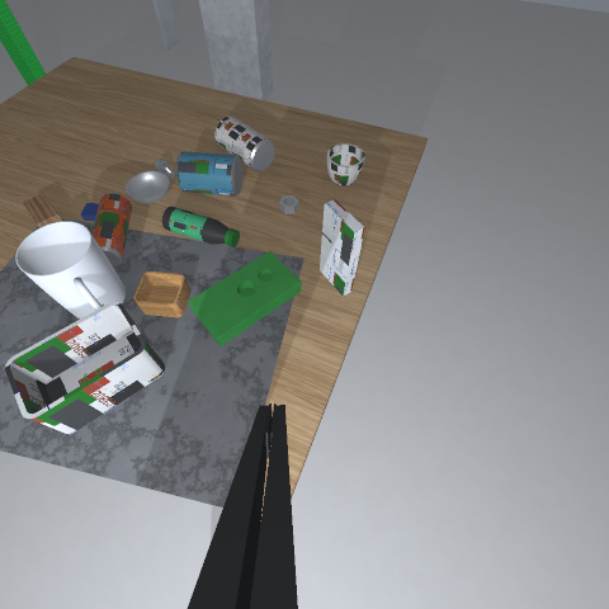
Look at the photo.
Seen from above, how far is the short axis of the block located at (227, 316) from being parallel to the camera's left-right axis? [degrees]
49

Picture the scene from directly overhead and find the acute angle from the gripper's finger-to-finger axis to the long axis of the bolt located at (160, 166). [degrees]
50

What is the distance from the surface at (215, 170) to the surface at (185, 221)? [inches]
4

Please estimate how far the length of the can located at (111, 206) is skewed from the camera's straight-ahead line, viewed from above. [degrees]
8

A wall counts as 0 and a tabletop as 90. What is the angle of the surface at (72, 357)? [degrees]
1

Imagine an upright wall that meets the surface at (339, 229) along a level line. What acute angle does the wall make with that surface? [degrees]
1

